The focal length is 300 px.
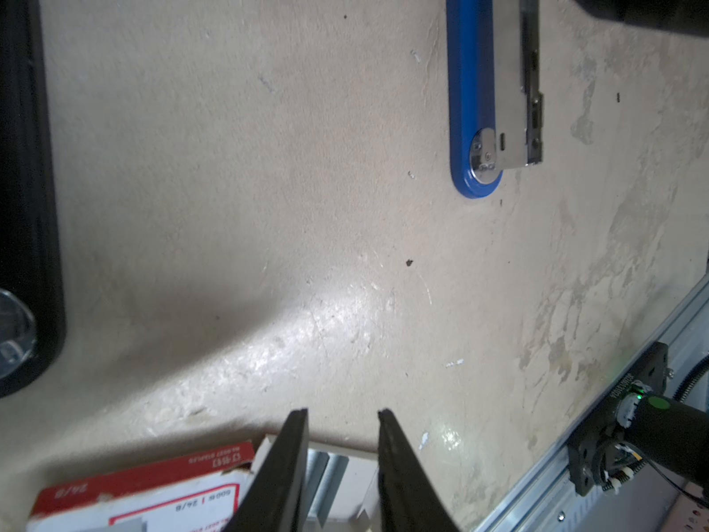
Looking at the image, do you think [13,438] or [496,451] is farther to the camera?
[496,451]

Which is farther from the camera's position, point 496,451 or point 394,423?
point 496,451

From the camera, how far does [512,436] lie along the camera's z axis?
9.77 inches

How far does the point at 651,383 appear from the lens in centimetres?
37.0

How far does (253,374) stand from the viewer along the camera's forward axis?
13.1 centimetres

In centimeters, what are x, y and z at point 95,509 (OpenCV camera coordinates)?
(-8.6, 7.6, 9.7)

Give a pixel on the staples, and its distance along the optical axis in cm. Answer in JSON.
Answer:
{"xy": [323, 475], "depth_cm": 15.1}

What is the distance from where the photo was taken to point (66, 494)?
9.6 cm

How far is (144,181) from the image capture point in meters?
0.099

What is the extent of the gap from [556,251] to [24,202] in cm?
29.6

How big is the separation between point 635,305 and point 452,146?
31.2 centimetres

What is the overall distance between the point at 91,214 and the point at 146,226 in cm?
1.6

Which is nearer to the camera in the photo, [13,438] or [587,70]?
[13,438]

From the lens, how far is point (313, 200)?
13.2cm

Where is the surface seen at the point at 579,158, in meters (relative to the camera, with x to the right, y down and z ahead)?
(0.171, -0.077, 0.233)

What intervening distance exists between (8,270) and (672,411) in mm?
480

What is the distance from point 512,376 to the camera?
23.4 centimetres

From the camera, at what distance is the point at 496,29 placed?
0.151m
